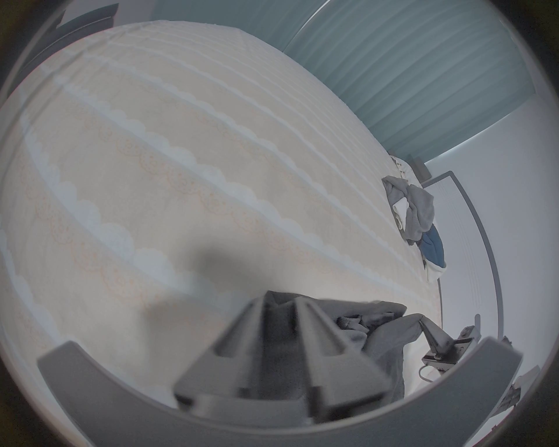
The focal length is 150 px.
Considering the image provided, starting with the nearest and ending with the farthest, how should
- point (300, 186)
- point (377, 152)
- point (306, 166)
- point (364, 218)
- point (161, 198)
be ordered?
point (161, 198) → point (300, 186) → point (306, 166) → point (364, 218) → point (377, 152)

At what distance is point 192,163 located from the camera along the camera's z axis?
106mm

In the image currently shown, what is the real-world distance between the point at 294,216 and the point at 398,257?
0.320m

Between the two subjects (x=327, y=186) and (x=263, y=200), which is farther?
(x=327, y=186)

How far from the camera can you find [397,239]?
1.067 feet

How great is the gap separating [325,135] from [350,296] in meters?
0.299

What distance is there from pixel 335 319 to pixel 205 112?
243 mm

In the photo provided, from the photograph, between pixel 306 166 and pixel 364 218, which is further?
pixel 364 218

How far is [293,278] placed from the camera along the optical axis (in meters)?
0.122

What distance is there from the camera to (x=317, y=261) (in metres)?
0.143

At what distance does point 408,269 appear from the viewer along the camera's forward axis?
1.068 feet

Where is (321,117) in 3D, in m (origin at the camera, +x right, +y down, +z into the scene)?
(0.110, -0.270, 0.326)

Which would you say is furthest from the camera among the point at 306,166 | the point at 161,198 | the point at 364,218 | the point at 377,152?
the point at 377,152

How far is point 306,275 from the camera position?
0.428 ft

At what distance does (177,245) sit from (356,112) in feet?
5.164

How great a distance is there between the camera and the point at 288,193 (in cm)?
15.3

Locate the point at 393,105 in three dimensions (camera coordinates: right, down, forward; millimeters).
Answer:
(980, -1008, 866)

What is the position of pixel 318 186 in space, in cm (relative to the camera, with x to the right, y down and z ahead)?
(5.2, -4.9, 19.0)

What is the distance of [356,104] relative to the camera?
0.992 metres

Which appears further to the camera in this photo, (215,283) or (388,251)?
(388,251)

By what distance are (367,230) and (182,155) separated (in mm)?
268

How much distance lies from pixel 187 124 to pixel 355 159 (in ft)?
1.190

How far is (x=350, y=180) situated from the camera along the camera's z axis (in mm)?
262
